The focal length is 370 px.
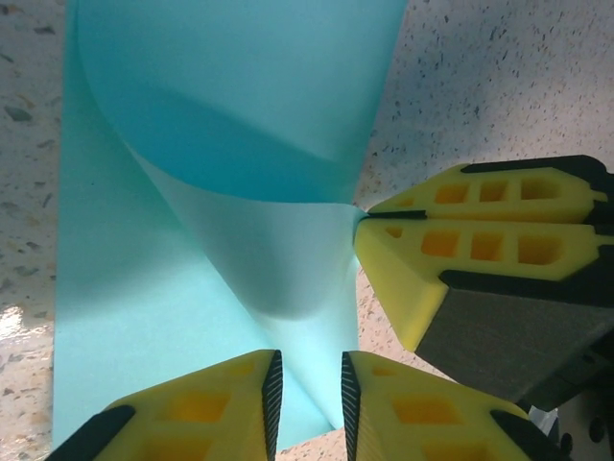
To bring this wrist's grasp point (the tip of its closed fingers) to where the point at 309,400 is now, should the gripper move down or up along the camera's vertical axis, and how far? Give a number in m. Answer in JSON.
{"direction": "down", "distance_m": 0.046}

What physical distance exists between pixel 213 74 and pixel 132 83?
2.0cm

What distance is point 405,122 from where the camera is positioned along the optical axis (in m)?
0.15

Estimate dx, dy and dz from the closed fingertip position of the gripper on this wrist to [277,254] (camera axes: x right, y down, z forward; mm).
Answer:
(-10, -27, 20)

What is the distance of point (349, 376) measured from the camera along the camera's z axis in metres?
0.08

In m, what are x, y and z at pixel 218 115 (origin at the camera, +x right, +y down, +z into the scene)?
(-0.024, -0.031, 0.101)

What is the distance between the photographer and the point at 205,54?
0.09 metres

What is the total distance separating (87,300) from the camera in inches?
3.85

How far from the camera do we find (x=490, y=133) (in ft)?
0.62

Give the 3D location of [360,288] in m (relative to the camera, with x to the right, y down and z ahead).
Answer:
(0.024, 0.026, 0.168)

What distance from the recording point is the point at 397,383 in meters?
0.07

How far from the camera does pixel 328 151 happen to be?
0.424 ft

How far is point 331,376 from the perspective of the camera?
15.9cm

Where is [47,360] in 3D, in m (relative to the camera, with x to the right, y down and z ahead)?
(-0.068, 0.034, 0.097)

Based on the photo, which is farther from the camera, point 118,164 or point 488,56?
point 488,56

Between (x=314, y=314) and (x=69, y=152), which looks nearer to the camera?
(x=69, y=152)

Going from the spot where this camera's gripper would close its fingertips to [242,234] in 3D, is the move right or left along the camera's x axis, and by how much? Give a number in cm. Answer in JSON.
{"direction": "left", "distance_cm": 2.0}

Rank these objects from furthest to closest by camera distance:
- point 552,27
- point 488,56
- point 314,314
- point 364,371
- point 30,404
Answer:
point 552,27
point 488,56
point 314,314
point 30,404
point 364,371

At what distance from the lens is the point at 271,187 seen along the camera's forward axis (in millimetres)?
120

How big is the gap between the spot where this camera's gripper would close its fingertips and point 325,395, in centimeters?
8.5

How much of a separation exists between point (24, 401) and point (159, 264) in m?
0.05

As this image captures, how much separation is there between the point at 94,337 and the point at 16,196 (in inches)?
1.70

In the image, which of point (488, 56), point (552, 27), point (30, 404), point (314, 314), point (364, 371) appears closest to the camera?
point (364, 371)

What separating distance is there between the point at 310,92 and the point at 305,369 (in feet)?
0.34

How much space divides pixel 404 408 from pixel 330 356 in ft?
0.27

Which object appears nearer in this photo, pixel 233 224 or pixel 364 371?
pixel 364 371

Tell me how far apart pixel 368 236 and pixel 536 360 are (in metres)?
0.06
